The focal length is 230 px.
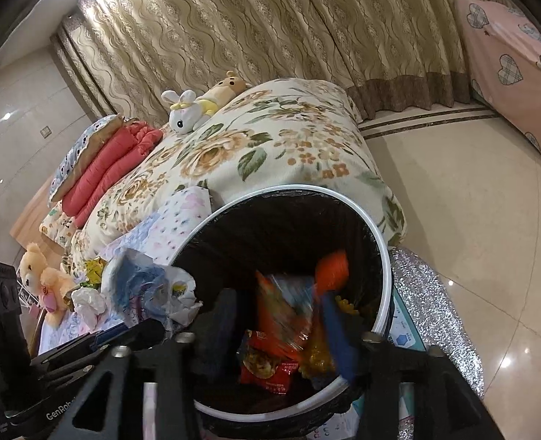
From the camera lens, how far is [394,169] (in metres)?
0.91

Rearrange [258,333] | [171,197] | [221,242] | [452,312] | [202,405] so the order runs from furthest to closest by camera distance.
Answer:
[171,197] → [452,312] → [221,242] → [258,333] → [202,405]

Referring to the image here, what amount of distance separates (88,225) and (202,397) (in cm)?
96.1

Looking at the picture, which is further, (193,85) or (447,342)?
(193,85)

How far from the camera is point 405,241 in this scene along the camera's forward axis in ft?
2.13

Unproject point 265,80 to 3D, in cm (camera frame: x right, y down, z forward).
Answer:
(-3.4, -87.2, 122.6)

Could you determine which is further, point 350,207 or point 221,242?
point 221,242

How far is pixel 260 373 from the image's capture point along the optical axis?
7.61 inches

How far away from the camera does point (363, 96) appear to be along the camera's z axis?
1.21 m

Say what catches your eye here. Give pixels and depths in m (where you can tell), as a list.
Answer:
- tiled floor (473, 222)
- red packet (267, 366): 0.200 m
- orange snack packet (283, 314)

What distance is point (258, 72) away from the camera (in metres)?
1.18

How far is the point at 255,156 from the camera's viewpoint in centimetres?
39.2

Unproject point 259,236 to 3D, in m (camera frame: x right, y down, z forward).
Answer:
(-0.012, 0.018, 0.247)

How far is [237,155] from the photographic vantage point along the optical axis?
0.41 m

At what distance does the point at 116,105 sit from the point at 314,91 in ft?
5.16

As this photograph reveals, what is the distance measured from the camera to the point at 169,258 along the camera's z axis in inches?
11.48

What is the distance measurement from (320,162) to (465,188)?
75.1cm

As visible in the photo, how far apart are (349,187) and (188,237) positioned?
0.882ft
